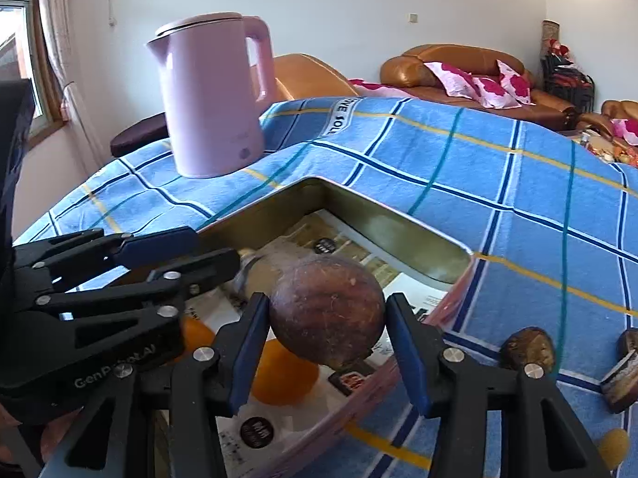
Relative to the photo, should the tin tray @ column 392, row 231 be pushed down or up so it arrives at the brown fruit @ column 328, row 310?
Down.
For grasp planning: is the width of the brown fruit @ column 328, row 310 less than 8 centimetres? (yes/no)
Yes.
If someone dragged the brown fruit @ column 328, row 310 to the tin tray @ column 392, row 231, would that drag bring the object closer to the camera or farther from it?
Farther.
